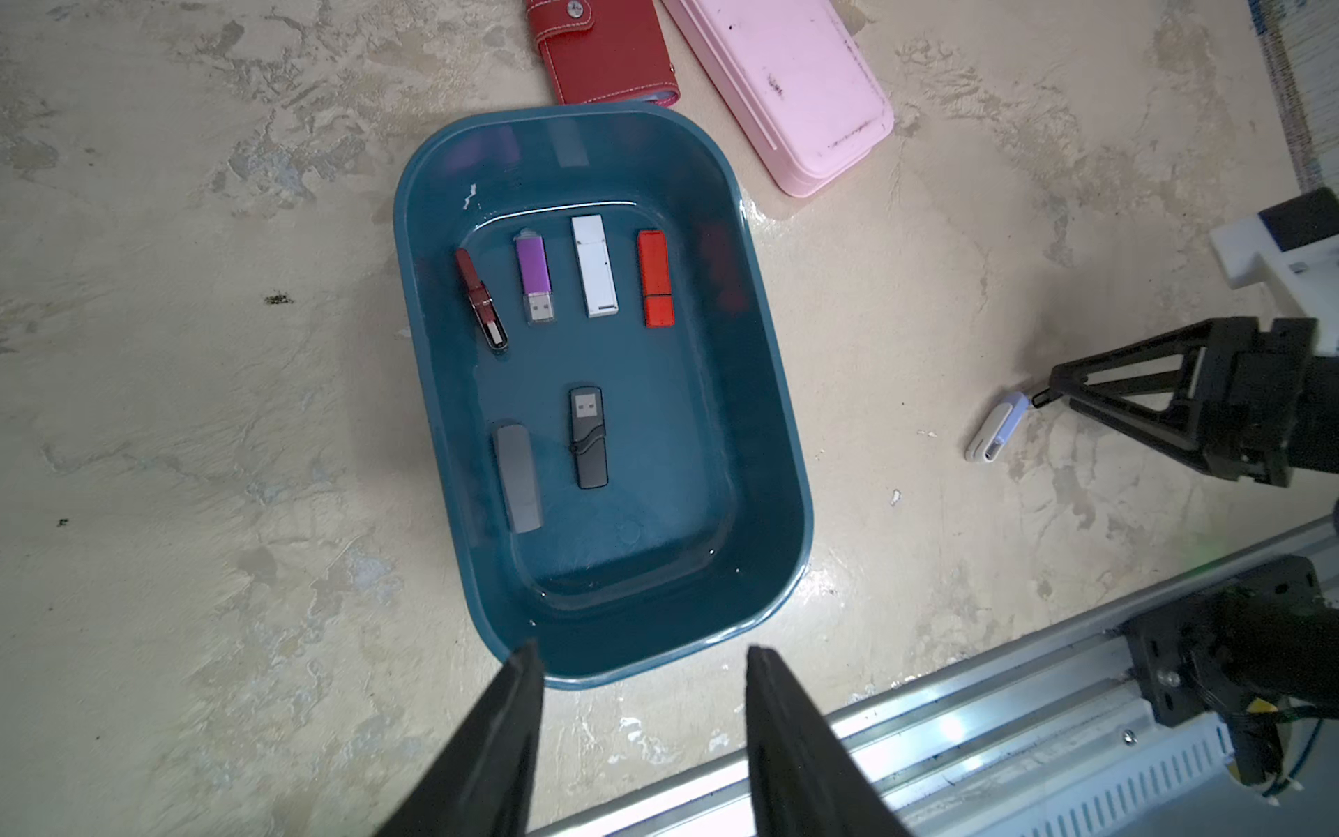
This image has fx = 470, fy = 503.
the teal storage box or the lilac-white drive farther away: The lilac-white drive.
the teal storage box actual length: 24.3 cm.
object width the teal storage box: 16.4 cm.
